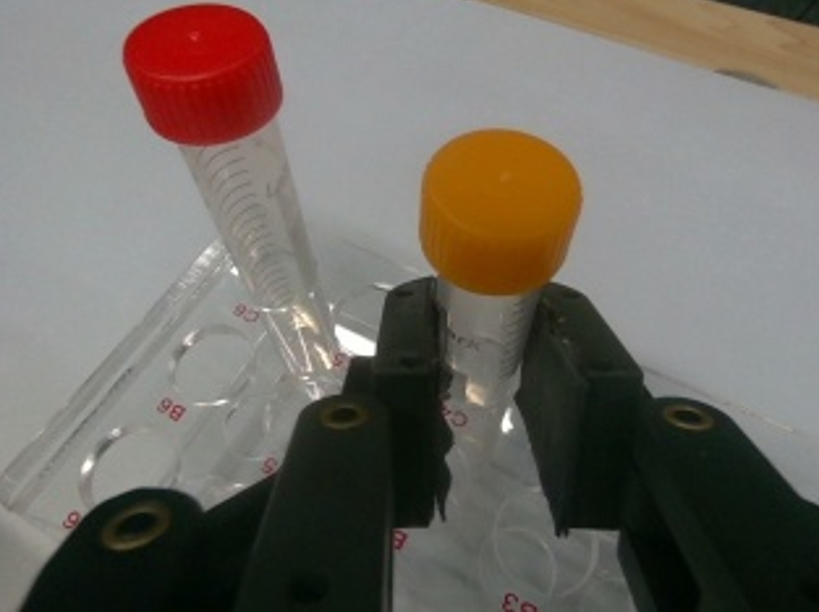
Compute the depth of the plastic tube at column 197, row 53 in camera coordinates. I need it in inches.
Answer: approx. 3.1 inches
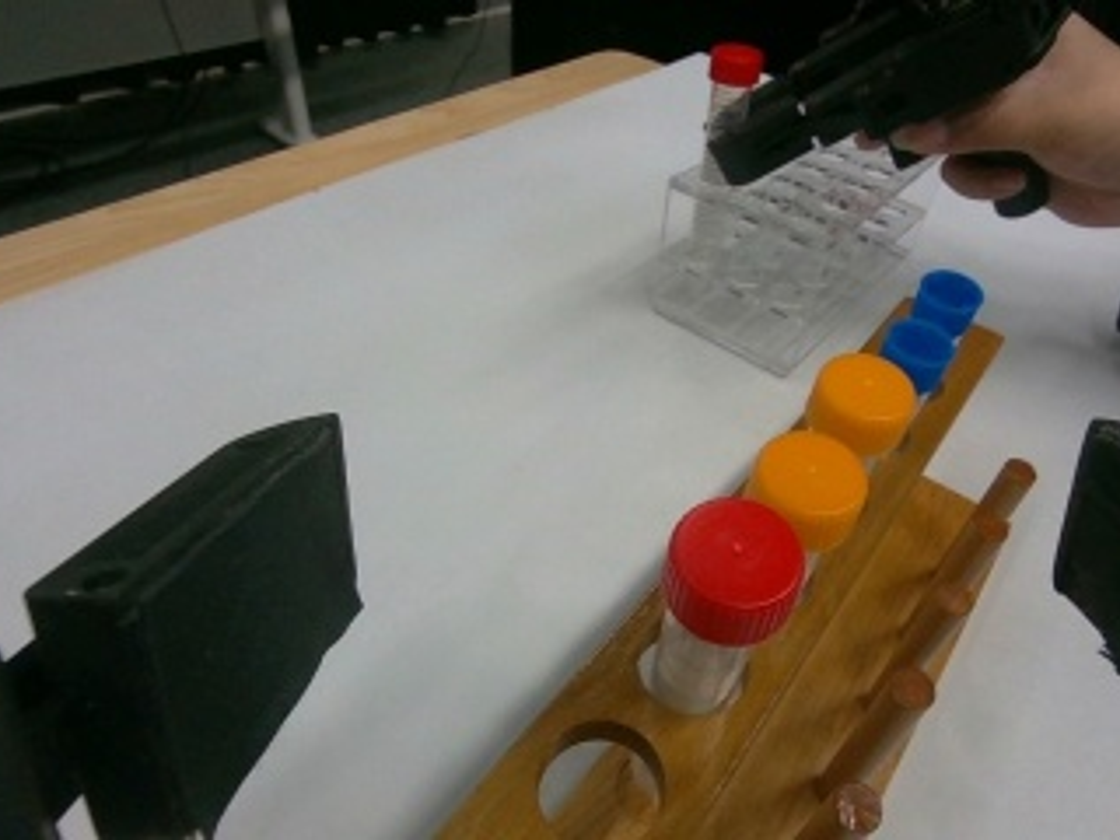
Compute the depth of the orange-capped tube at column 862, row 397 in camera coordinates. I need it in inches.
Answer: approx. 6.1 inches
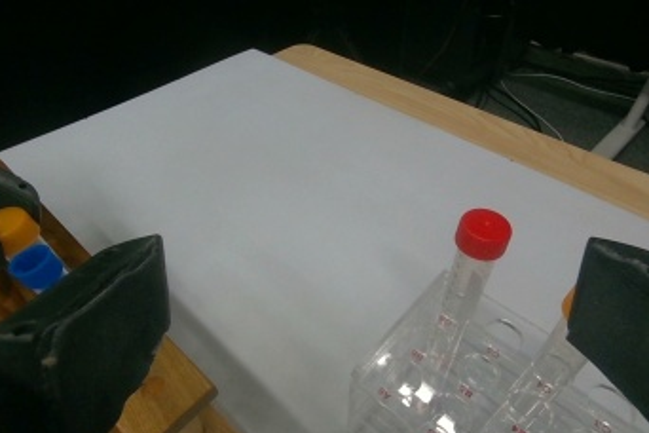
Compute the depth of the red cap in camera coordinates. I need it in inches.
Answer: approx. 6.5 inches
